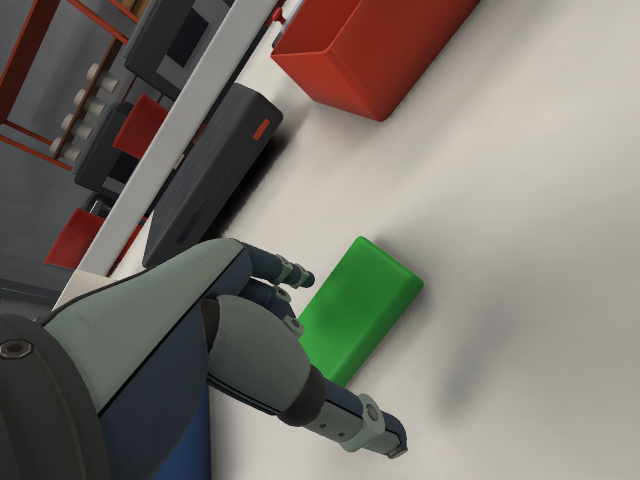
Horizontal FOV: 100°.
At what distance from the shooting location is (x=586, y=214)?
0.386ft

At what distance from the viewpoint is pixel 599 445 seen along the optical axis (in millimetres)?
90

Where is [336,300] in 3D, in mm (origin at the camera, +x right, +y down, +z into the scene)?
(11, 39, 175)

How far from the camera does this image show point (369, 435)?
9.3 cm

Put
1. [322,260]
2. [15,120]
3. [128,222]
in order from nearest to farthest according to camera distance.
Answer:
[322,260] < [128,222] < [15,120]

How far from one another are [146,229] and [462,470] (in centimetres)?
115.8

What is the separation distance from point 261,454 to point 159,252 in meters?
0.308

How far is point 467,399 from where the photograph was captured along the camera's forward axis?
0.395ft

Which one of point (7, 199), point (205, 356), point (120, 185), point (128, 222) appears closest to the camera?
point (205, 356)

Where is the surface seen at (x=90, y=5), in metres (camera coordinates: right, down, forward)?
(-3.996, -4.083, 4.675)

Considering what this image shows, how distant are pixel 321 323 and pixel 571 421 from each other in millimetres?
120

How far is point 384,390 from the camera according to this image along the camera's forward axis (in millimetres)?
148

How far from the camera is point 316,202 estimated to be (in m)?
0.272

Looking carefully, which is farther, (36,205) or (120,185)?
(36,205)

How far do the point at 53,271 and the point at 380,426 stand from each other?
9.148 metres

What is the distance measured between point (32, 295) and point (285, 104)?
7751 mm

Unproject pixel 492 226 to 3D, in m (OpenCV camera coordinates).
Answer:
(0.092, -0.007, 0.143)

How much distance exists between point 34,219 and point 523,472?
8.688 m

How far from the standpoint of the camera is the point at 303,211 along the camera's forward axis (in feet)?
0.926

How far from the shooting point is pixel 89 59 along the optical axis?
16.423ft

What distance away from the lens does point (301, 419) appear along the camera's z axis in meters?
0.081

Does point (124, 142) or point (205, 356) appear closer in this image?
point (205, 356)

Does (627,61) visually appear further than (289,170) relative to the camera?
No
